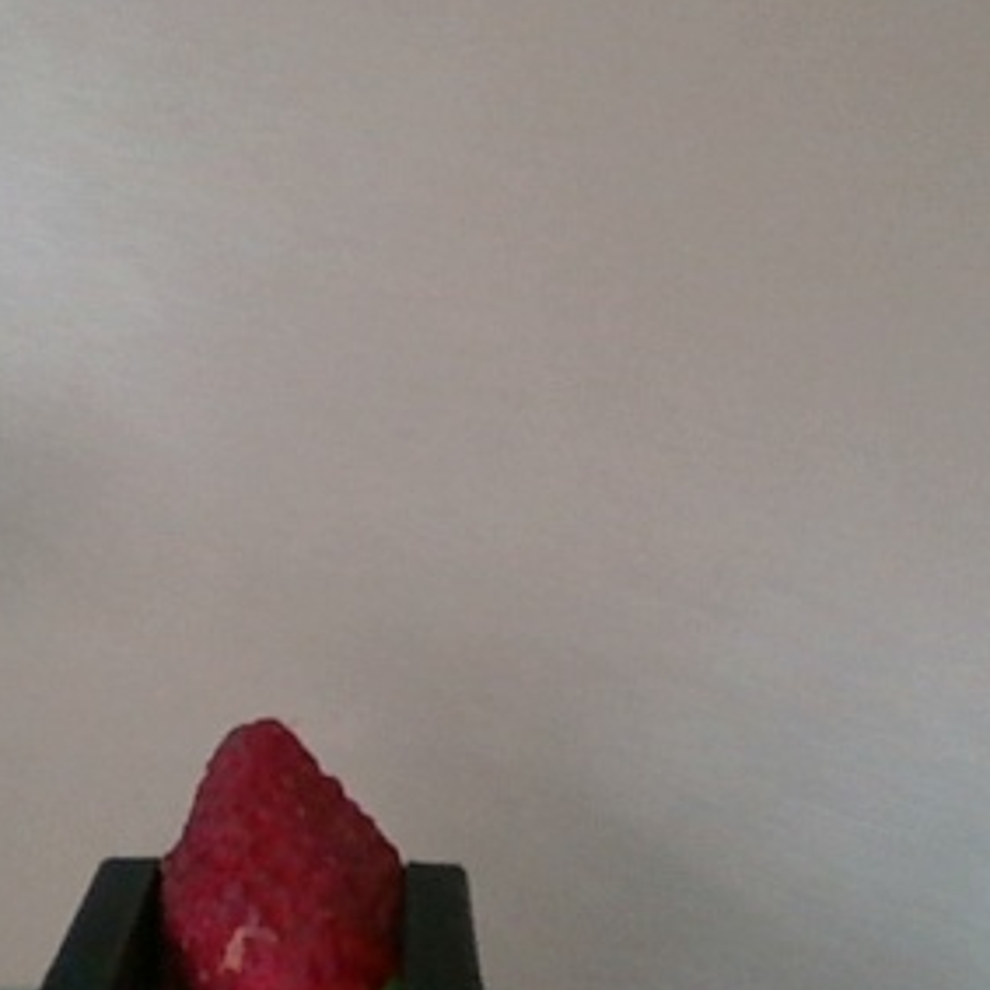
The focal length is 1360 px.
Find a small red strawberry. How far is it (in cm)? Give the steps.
Location: (278, 883)
Opposite edges: (162, 892), (400, 892)
Span in the image = 400 - 162 = 238 px
Real span ≈ 2.6 cm
Depth = focal length × real span / span in the image = 1360 × 2.6 / 238 = 14.9 cm
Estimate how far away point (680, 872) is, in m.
0.30
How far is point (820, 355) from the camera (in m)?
0.30
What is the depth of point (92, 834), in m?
0.30
